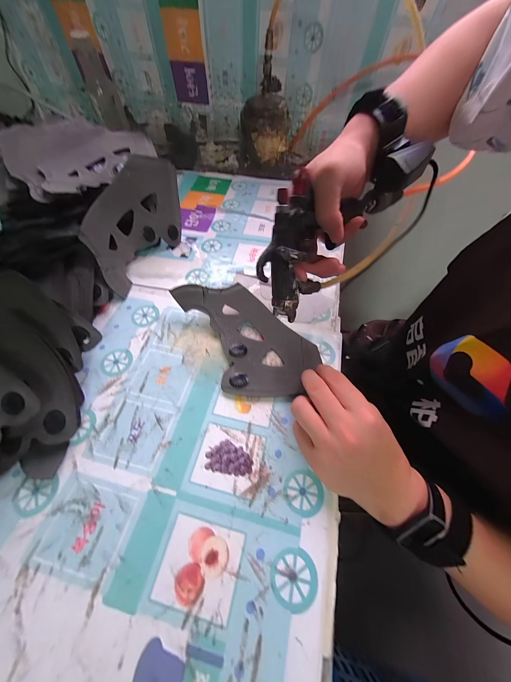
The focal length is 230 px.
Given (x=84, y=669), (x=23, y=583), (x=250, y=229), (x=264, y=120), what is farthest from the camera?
(x=264, y=120)

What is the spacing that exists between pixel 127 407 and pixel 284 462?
0.193 m

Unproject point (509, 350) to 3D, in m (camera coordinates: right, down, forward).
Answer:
(0.204, 0.008, 0.188)

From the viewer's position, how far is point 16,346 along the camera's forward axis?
0.846 ft

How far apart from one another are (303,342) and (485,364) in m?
0.183

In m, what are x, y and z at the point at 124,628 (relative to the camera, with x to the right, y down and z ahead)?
(-0.105, 0.230, 0.188)

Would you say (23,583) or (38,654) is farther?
(23,583)

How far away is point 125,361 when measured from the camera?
0.312 m

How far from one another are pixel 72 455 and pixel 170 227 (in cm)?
37.0

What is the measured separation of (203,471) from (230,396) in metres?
0.084

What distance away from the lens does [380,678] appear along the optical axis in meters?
0.519

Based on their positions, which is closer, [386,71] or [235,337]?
[235,337]

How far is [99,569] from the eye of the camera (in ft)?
0.674

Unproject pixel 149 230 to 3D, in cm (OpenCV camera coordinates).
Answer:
(-18.0, -18.8, 40.0)

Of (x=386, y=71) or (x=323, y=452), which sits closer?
(x=323, y=452)

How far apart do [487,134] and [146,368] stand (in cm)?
48.3

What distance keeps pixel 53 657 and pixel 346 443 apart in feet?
0.918

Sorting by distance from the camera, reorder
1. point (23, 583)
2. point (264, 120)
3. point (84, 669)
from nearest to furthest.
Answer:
point (84, 669) < point (23, 583) < point (264, 120)

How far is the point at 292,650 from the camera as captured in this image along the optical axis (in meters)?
0.181

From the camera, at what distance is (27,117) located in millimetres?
732

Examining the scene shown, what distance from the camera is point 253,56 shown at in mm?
539

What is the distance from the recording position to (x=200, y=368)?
30.8 cm

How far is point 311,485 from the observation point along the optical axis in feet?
0.790
